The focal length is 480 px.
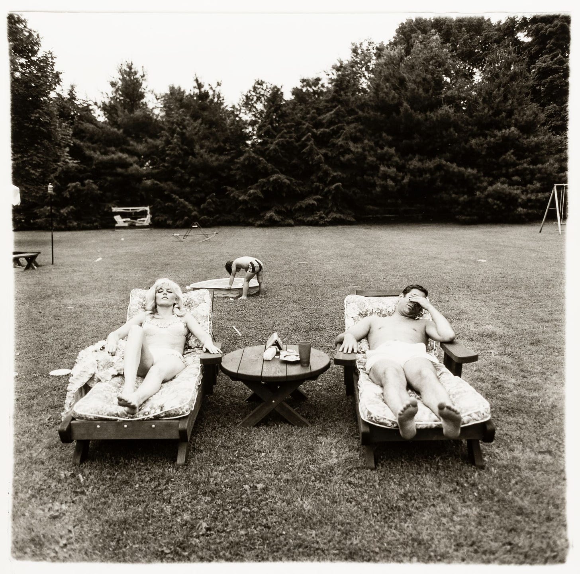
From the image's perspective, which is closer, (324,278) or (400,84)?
(324,278)

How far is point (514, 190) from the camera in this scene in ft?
77.2

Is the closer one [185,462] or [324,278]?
[185,462]

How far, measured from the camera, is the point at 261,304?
9.25 metres

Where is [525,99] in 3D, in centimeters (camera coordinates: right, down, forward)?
(1114, -887, 2262)

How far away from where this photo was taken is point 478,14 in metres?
3.67

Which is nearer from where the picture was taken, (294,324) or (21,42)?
(21,42)

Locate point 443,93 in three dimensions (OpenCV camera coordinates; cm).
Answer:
(802, -1013, 2503)

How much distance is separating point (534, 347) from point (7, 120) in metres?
6.48

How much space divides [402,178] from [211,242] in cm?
1167

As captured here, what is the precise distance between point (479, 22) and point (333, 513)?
2517cm

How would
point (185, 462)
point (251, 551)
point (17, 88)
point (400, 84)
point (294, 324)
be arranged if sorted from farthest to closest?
1. point (400, 84)
2. point (17, 88)
3. point (294, 324)
4. point (185, 462)
5. point (251, 551)

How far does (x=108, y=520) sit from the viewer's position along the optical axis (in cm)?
329

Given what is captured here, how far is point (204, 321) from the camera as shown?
18.1 ft

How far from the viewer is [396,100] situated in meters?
25.3

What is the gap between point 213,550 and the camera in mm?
3020

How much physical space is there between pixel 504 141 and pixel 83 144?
22.9m

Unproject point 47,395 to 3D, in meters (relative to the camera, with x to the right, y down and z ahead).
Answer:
(-2.69, 1.20, 5.30)

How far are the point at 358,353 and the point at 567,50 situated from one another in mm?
5919

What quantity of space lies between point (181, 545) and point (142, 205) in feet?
94.1

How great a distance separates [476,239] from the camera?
1912cm

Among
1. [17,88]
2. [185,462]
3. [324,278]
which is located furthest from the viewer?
[17,88]

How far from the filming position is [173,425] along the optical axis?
149 inches
